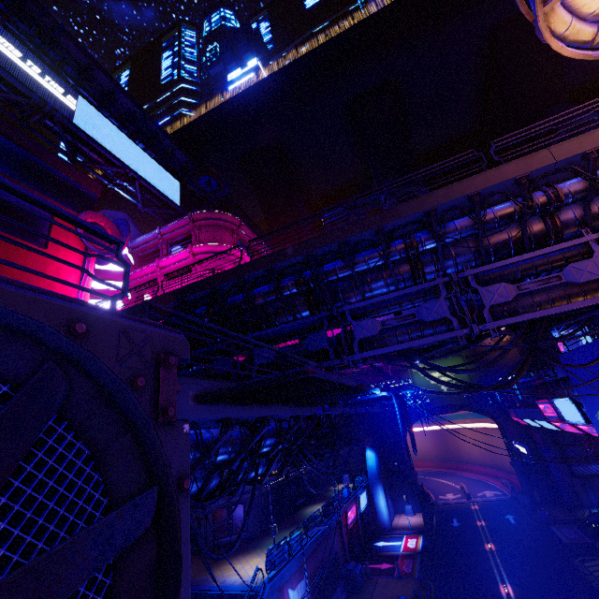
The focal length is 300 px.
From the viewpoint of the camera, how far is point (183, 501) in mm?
2729

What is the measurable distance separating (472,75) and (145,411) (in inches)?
3041

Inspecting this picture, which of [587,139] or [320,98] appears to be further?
[320,98]

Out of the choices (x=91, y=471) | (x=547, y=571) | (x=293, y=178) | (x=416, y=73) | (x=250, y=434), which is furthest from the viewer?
(x=293, y=178)

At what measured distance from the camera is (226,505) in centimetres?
2489

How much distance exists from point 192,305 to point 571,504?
43148 mm

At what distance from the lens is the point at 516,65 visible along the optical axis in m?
50.9

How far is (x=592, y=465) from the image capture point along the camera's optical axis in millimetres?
32125

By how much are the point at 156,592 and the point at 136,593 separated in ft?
0.53

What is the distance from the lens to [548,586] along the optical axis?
2002 cm

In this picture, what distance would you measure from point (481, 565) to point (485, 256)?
87.8 ft

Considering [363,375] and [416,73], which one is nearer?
[363,375]

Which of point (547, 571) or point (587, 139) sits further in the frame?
point (547, 571)

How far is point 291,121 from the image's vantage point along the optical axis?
5994cm

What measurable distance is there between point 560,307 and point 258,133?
211 feet

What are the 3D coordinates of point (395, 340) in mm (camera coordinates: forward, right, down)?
(12547, 4019, 1706)

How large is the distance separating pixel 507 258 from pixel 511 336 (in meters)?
38.7

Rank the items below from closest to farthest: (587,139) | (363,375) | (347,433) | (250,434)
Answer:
(250,434) < (587,139) < (347,433) < (363,375)

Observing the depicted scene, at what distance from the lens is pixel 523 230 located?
11.3 metres

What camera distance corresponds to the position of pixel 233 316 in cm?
1527

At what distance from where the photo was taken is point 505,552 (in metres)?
25.3

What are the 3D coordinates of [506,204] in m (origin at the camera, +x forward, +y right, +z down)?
(11.18, 7.74, -3.55)

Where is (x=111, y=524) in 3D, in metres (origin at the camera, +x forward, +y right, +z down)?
(2.25, -1.41, 1.69)
